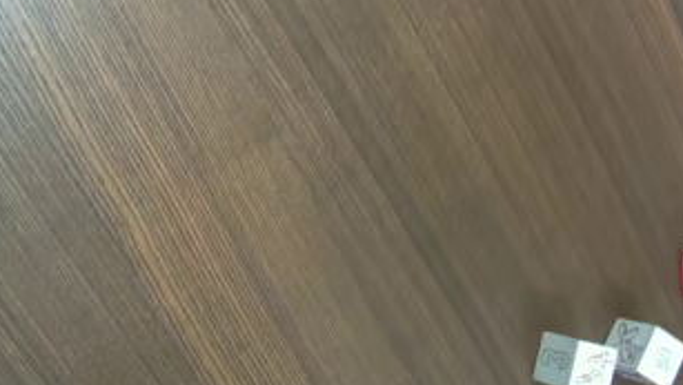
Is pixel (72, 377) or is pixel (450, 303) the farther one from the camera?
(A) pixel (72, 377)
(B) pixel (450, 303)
B
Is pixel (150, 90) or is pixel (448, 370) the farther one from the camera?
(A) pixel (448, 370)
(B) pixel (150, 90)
A
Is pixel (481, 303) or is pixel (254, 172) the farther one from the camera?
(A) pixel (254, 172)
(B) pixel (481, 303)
B
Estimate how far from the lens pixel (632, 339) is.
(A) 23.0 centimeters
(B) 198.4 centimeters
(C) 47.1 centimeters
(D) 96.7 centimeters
C
